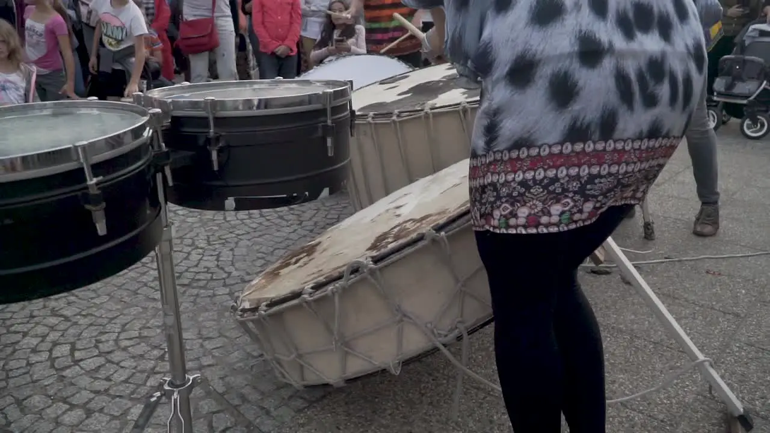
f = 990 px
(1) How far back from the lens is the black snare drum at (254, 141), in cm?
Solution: Estimated at 196 centimetres.
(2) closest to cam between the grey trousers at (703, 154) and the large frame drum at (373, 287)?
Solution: The large frame drum is nearer the lens.
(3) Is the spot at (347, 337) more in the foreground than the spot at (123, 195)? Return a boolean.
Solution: False
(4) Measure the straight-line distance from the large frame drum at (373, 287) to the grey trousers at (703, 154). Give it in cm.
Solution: Approximately 182 centimetres.
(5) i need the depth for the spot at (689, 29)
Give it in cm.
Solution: It's about 173 centimetres away.
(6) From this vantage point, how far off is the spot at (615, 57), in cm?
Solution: Roughly 167 centimetres.
